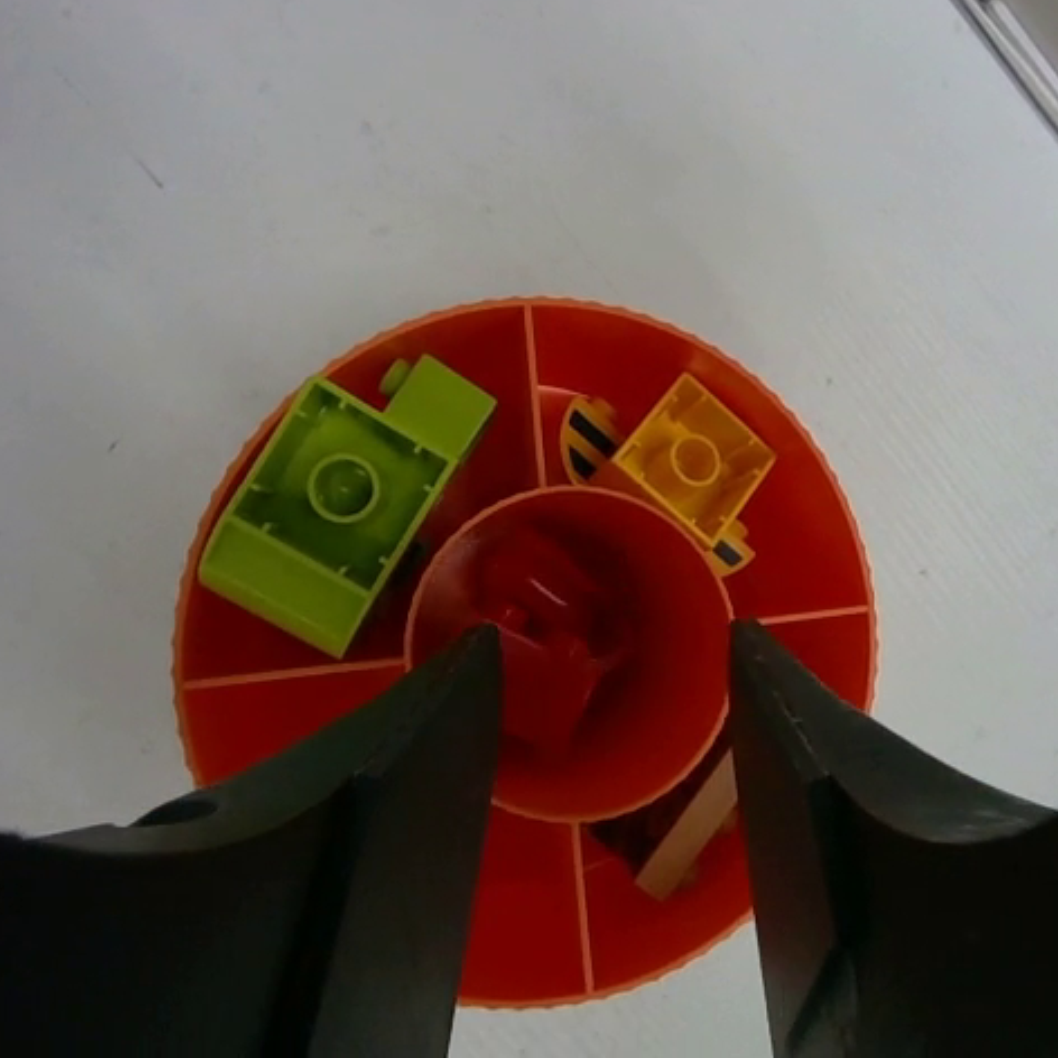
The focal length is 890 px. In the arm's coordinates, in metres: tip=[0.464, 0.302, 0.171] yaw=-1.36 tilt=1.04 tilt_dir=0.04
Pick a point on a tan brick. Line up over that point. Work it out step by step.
Tan brick: pixel (682, 837)
Spot straight below the gripper: (567, 643)
Offset right in the picture ~ 0.030 m
Offset up in the picture ~ -0.045 m
Picture right, in the arm's axes = (cos(yaw), sin(yaw)) = (cos(-1.36), sin(-1.36)) = (0.209, -0.978)
Picture up, in the arm's axes = (-sin(yaw), cos(yaw)) = (0.978, 0.209)
Move = offset right * picture right + offset up * picture up = 0.030 * (0.209, -0.978) + (-0.045) * (0.978, 0.209) = (-0.038, -0.039) m
New position = tip + move = (0.464, 0.302) + (-0.038, -0.039) = (0.426, 0.263) m
Distance to move = sqrt((-0.038)**2 + (-0.039)**2) = 0.054 m
Lined up already (within 0.02 m)? 0.054 >= 0.02, so no
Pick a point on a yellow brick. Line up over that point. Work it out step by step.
Yellow brick: pixel (693, 458)
Spot straight below the gripper: (567, 643)
Offset right in the picture ~ 0.033 m
Offset up in the picture ~ 0.044 m
Picture right, in the arm's axes = (cos(yaw), sin(yaw)) = (cos(-1.36), sin(-1.36)) = (0.209, -0.978)
Picture up, in the arm's axes = (-sin(yaw), cos(yaw)) = (0.978, 0.209)
Move = offset right * picture right + offset up * picture up = 0.033 * (0.209, -0.978) + 0.044 * (0.978, 0.209) = (0.050, -0.023) m
New position = tip + move = (0.464, 0.302) + (0.050, -0.023) = (0.514, 0.279) m
Distance to move = sqrt(0.050**2 + (-0.023)**2) = 0.055 m
Lined up already (within 0.02 m)? 0.055 >= 0.02, so no
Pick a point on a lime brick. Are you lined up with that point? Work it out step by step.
Lime brick: pixel (341, 509)
Spot straight below the gripper: (567, 643)
Offset right in the picture ~ -0.047 m
Offset up in the picture ~ 0.026 m
Picture right, in the arm's axes = (cos(yaw), sin(yaw)) = (cos(-1.36), sin(-1.36)) = (0.209, -0.978)
Picture up, in the arm's axes = (-sin(yaw), cos(yaw)) = (0.978, 0.209)
Move = offset right * picture right + offset up * picture up = -0.047 * (0.209, -0.978) + 0.026 * (0.978, 0.209) = (0.016, 0.051) m
New position = tip + move = (0.464, 0.302) + (0.016, 0.051) = (0.480, 0.353) m
Distance to move = sqrt(0.016**2 + 0.051**2) = 0.053 m
Lined up (within 0.02 m)? 0.053 >= 0.02, so no
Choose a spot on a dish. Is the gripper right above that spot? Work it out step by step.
Dish: pixel (848, 570)
Spot straight below the gripper: (567, 643)
Offset right in the picture ~ 0.066 m
Offset up in the picture ~ 0.017 m
Picture right, in the arm's axes = (cos(yaw), sin(yaw)) = (cos(-1.36), sin(-1.36)) = (0.209, -0.978)
Picture up, in the arm's axes = (-sin(yaw), cos(yaw)) = (0.978, 0.209)
Move = offset right * picture right + offset up * picture up = 0.066 * (0.209, -0.978) + 0.017 * (0.978, 0.209) = (0.030, -0.061) m
New position = tip + move = (0.464, 0.302) + (0.030, -0.061) = (0.494, 0.241) m
Distance to move = sqrt(0.030**2 + (-0.061)**2) = 0.068 m
Lined up (within 0.02 m)? 0.068 >= 0.02, so no
